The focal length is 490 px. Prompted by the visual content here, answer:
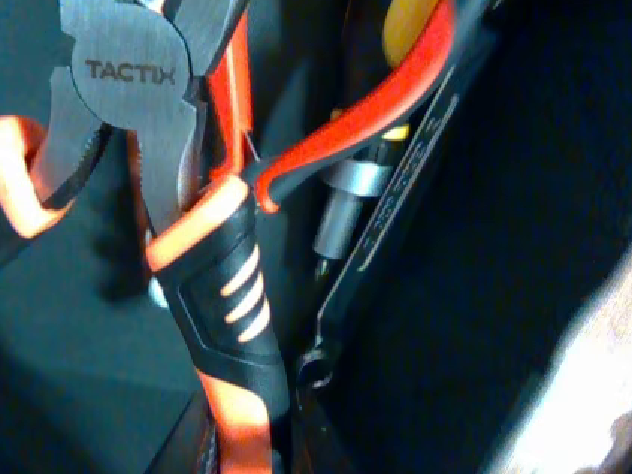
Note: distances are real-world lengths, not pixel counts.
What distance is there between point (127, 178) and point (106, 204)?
0.035ft

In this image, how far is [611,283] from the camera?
11.9 cm

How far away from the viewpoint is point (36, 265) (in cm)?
14.7

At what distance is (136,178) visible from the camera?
5.70 inches

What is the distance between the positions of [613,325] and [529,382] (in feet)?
0.514

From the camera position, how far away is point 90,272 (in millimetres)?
154

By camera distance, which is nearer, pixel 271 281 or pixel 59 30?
pixel 59 30

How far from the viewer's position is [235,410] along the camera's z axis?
0.076 m

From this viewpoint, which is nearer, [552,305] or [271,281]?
[552,305]

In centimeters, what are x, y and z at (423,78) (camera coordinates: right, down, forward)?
(2.6, -3.9, 12.5)

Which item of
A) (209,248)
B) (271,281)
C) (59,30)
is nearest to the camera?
(209,248)

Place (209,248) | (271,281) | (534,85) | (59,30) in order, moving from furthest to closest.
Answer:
(271,281)
(534,85)
(59,30)
(209,248)

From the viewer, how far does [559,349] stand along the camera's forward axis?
0.403ft

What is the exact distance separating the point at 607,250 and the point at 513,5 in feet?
0.291

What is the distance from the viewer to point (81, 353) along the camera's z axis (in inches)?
6.42

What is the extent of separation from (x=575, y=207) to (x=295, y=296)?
94mm

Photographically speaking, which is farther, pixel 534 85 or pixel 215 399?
pixel 534 85

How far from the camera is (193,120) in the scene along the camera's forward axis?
69mm

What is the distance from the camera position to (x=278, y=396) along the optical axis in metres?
0.079

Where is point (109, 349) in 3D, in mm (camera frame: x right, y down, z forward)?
(-74, 40, 166)

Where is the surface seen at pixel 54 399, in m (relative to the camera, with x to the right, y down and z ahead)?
(-0.095, 0.060, 0.166)

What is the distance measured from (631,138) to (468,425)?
0.083 metres
